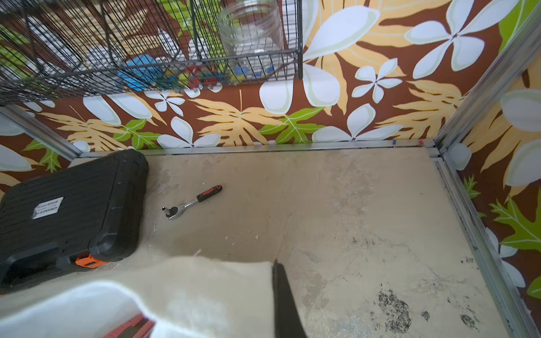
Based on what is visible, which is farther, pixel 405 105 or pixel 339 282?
pixel 405 105

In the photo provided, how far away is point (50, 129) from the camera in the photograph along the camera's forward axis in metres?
0.622

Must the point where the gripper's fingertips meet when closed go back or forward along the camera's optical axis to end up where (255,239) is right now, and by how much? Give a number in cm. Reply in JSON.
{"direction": "forward", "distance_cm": 32.7}

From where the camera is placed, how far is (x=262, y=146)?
58.7 cm

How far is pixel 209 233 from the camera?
446mm

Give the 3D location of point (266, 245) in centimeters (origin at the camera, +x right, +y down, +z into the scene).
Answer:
(-0.5, 15.6, 41.2)

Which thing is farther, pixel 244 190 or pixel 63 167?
pixel 63 167

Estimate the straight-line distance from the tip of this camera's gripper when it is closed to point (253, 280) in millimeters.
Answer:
11

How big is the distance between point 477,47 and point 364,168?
0.917 ft

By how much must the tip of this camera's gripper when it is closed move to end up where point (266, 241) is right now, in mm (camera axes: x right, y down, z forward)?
(-7, 99, 321)

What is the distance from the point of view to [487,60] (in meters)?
0.353

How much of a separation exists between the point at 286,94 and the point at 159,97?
32.7cm

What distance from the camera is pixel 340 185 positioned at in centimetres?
46.0

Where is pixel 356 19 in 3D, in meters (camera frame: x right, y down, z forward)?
(0.147, -0.236, 0.320)

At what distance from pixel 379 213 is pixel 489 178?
0.785ft

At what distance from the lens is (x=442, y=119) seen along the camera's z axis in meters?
0.464

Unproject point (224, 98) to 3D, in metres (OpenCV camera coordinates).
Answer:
(-0.112, -0.163, 0.471)

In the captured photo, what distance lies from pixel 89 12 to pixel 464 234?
80.1 cm

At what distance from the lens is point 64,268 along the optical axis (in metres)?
0.390

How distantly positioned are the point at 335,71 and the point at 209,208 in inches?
16.31

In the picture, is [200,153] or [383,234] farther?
[200,153]

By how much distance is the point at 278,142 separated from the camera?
0.585 m

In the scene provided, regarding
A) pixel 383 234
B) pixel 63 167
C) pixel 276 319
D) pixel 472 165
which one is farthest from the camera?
pixel 63 167

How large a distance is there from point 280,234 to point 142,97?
47.5 cm

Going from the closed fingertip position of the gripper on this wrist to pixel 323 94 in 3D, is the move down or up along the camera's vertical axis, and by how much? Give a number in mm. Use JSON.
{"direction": "up", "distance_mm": 210}

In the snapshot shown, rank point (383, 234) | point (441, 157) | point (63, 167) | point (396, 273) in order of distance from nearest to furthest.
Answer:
point (396, 273)
point (383, 234)
point (441, 157)
point (63, 167)

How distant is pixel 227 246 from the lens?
1.391 ft
